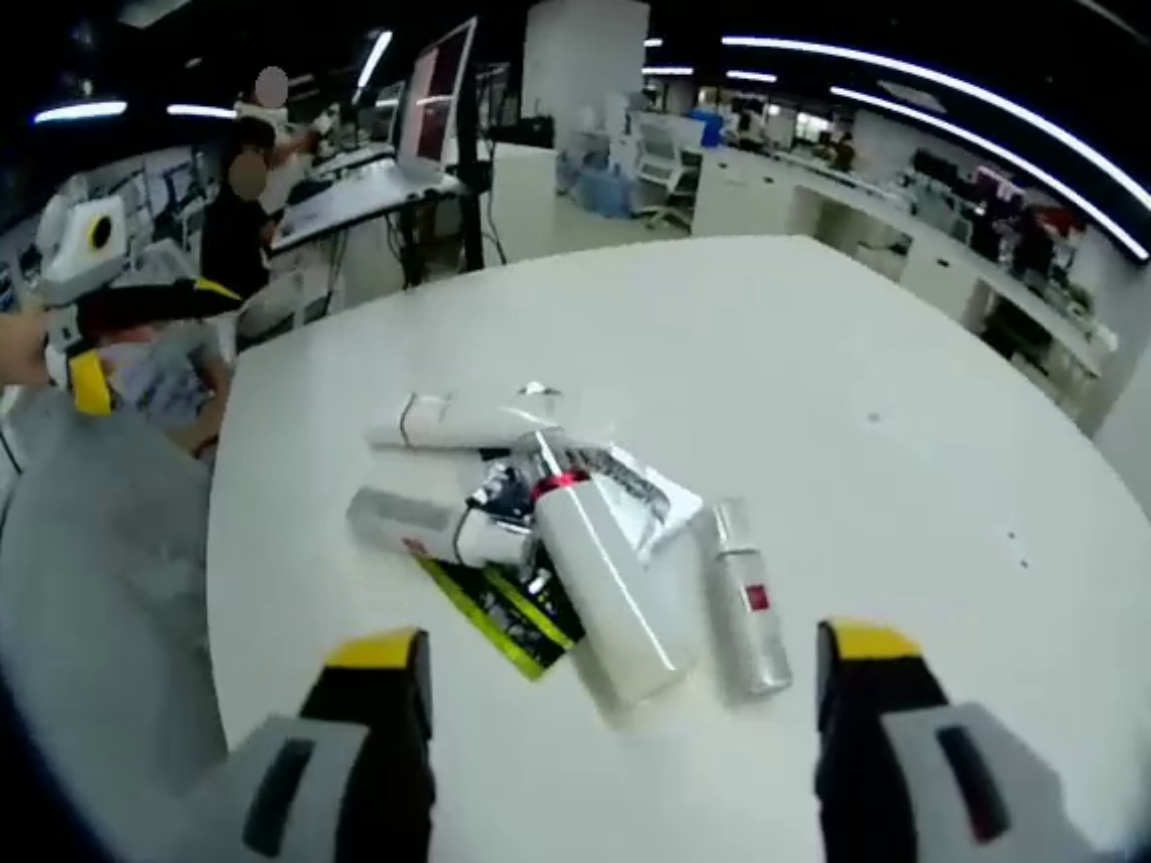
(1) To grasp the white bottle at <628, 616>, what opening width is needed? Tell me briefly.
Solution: That'd be about 1.5 inches.
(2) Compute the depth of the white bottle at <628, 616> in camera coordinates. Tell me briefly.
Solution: It's 7.3 inches away.
